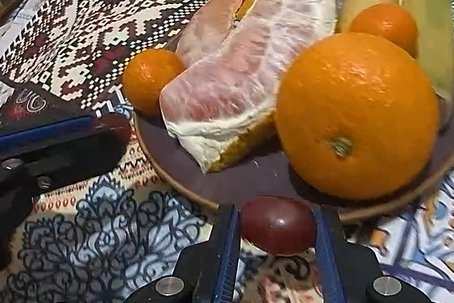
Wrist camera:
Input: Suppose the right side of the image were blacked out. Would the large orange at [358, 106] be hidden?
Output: yes
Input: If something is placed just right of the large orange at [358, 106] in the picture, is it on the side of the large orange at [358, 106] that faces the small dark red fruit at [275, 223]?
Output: no
